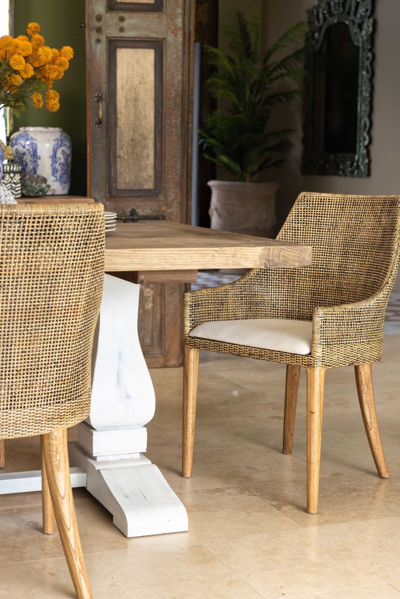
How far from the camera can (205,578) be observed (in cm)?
202

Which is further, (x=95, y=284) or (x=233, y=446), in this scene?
(x=233, y=446)

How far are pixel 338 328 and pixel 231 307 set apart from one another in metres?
0.51

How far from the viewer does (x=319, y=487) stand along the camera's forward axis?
2.62 metres

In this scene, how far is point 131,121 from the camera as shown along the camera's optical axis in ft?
13.5

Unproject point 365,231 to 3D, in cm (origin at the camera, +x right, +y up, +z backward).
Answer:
(53, 22, -278)

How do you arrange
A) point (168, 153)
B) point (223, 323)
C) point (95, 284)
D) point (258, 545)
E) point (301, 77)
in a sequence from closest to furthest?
point (95, 284), point (258, 545), point (223, 323), point (168, 153), point (301, 77)

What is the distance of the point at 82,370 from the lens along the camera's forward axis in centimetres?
183

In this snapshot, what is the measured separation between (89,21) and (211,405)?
181cm

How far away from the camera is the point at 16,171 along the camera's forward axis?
3.81 m

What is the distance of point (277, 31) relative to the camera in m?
8.63

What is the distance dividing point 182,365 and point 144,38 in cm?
159

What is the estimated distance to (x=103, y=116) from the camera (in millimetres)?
4050

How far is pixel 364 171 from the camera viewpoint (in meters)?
7.32

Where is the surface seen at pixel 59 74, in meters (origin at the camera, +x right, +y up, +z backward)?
(-0.41, 0.66, -2.56)

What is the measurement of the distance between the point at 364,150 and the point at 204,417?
4455mm

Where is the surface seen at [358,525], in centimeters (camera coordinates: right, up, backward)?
(43, -61, -235)

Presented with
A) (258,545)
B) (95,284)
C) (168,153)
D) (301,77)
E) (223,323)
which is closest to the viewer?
(95,284)

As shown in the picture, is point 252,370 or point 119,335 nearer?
point 119,335

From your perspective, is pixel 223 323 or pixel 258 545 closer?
pixel 258 545

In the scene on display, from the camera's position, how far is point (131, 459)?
2.54 m

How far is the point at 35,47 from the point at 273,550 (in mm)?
1536

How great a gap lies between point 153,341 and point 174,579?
2320mm
